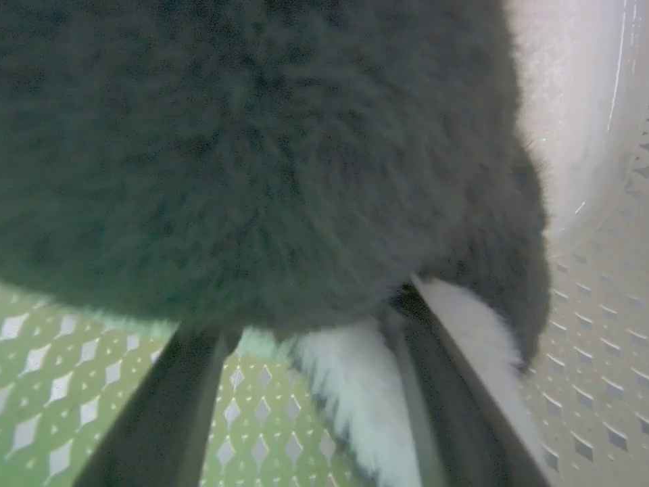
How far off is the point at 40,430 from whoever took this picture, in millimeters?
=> 96 millimeters
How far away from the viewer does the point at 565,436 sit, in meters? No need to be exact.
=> 0.11 meters
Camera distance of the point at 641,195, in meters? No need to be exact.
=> 0.15 meters
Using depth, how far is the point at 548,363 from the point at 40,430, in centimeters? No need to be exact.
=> 18 centimeters
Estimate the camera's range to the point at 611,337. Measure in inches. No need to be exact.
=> 5 inches
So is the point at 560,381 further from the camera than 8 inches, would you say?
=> no
